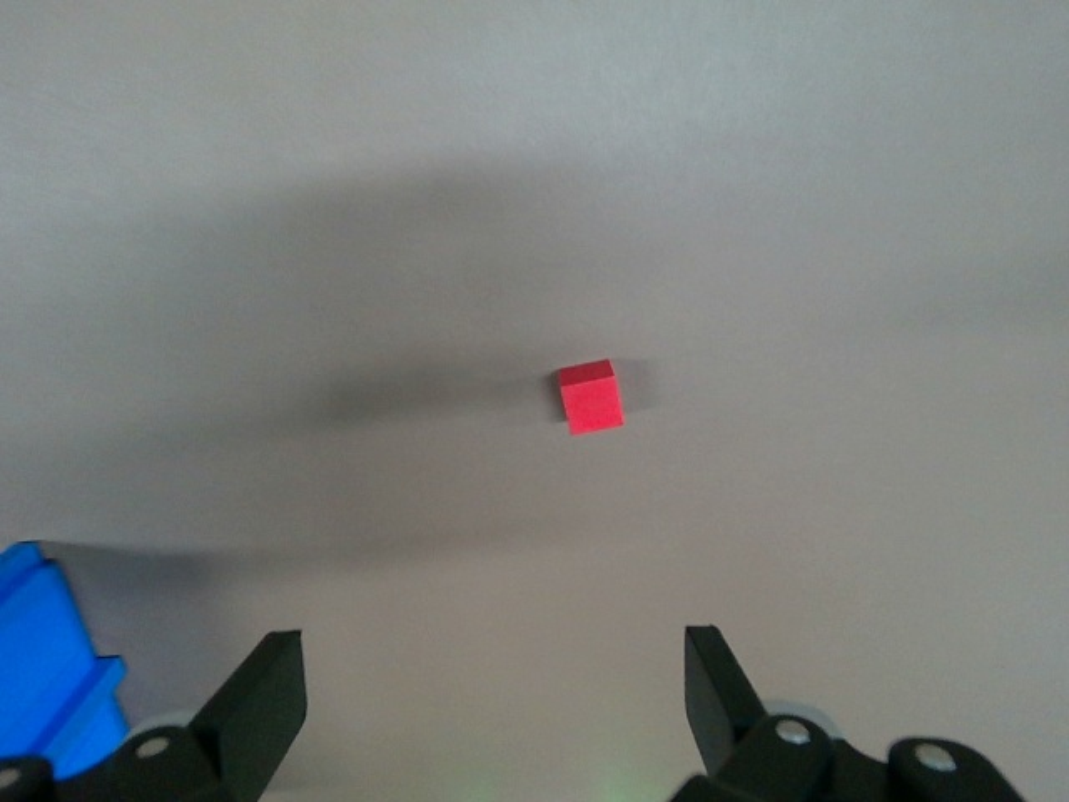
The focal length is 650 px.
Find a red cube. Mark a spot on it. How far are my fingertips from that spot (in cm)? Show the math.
Where the fingertips would meet: at (495, 639), depth ~ 16.4 cm
Red cube: at (588, 398), depth ~ 41.0 cm
Ahead = object depth - fingertip depth = 41.0 - 16.4 = 24.6 cm
Right of the fingertips ~ 4.3 cm
Down from the fingertips ~ -6.3 cm
Total distance = sqrt(ahead**2 + right**2 + down**2) = sqrt(24.6**2 + 4.3**2 + (-6.3)**2) = 25.8 cm
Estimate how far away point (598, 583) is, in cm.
50.1
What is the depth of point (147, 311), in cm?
41.5
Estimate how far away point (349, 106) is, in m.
0.368
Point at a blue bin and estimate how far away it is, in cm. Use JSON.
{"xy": [52, 659], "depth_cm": 48.0}
